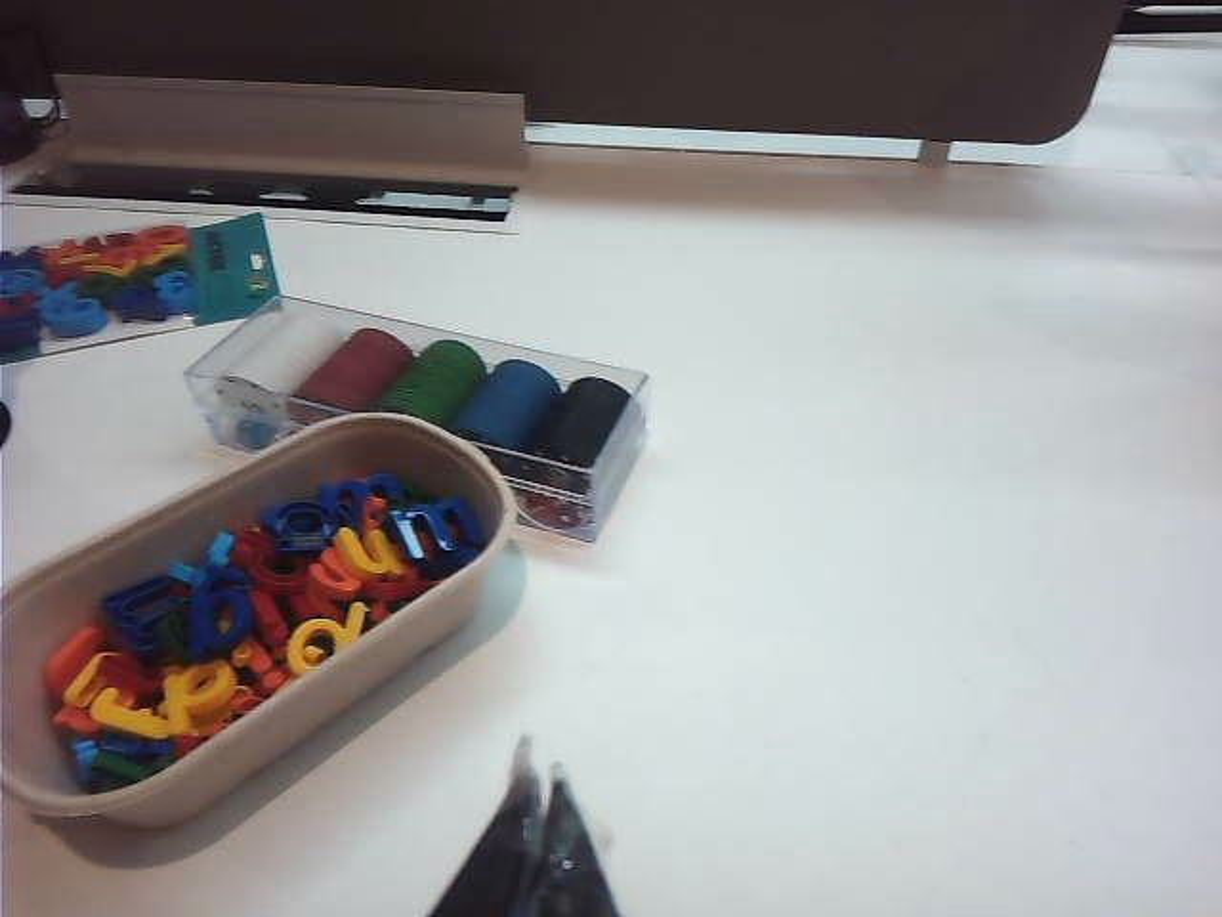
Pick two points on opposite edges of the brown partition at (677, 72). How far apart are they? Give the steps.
Real span ~ 79.8 cm
Endpoints: (62, 72), (1098, 72)
Apparent span = 1098 - 62 = 1036 px
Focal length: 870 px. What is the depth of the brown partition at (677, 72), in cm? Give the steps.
Distance from the camera = focal length * real span / apparent span = 870 * 79.8 / 1036 = 67.0 cm
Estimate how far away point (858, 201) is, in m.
0.64
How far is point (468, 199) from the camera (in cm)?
63.9
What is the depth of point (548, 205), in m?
0.63
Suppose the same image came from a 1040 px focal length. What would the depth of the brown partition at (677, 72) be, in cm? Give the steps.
Distance from the camera = focal length * real span / apparent span = 1040 * 79.8 / 1036 = 80.1 cm
